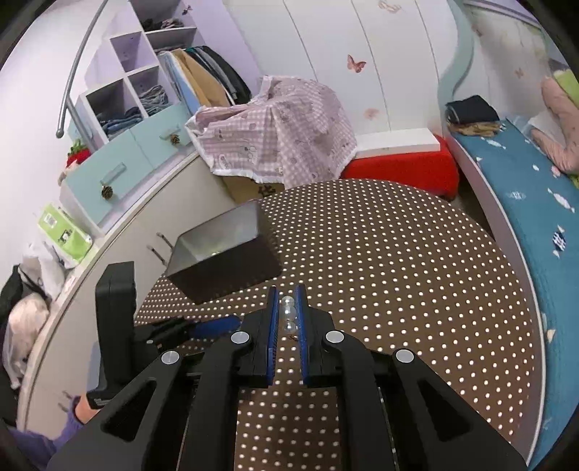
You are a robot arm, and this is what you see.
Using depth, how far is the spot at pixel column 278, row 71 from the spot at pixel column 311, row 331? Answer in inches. 62.9 in
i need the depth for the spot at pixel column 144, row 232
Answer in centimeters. 73.9 cm
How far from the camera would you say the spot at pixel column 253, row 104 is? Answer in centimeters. 116.0 cm
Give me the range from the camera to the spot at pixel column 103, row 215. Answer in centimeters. 65.9 cm
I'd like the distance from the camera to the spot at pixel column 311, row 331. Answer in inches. 3.2 in
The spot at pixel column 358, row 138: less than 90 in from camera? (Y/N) Y
